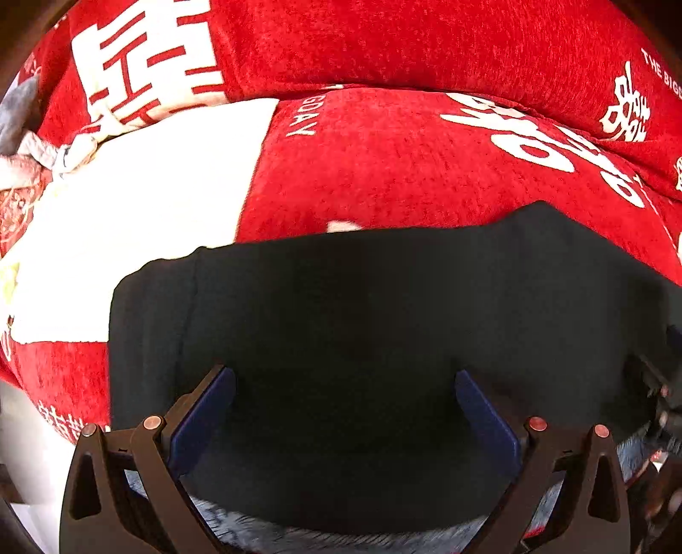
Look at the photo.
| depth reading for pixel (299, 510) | 0.081 m |
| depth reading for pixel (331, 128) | 0.231 m |
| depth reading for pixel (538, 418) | 0.060 m |
